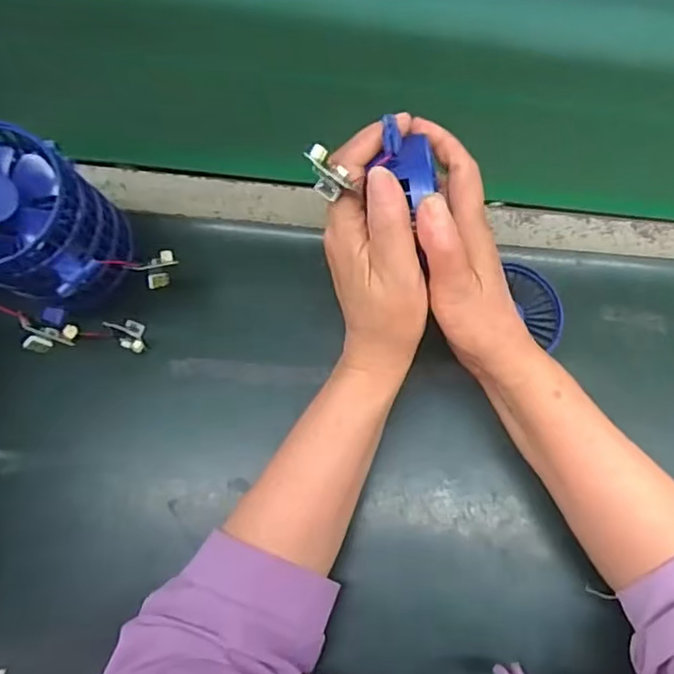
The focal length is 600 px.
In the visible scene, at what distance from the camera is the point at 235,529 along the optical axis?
363 millimetres

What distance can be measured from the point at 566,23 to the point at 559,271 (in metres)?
0.377

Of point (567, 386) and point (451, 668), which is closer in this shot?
point (567, 386)

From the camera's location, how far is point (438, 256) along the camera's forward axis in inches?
12.61

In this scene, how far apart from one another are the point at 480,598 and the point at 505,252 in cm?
26.3

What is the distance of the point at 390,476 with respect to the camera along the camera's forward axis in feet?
1.447

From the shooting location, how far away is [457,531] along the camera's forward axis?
0.421 metres

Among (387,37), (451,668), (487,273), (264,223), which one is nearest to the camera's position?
(487,273)

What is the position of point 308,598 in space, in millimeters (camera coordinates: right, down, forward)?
(-15, 156, 362)

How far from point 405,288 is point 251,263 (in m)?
0.236

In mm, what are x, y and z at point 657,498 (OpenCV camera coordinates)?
(193, 97, 334)

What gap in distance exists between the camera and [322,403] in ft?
1.188

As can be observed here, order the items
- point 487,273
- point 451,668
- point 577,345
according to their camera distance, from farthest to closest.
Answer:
point 577,345
point 451,668
point 487,273

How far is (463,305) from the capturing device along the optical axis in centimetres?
32.9

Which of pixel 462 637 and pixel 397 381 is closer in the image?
pixel 397 381

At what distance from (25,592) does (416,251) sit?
39.9cm

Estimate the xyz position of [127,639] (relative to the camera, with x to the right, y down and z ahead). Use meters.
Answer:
(-0.111, 0.166, 0.350)

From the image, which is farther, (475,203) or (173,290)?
(173,290)

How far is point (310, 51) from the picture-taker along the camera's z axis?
2.013ft

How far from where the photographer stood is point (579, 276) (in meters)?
0.464

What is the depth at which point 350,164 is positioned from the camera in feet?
1.083

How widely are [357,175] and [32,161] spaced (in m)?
0.206

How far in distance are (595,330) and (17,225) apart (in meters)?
0.397
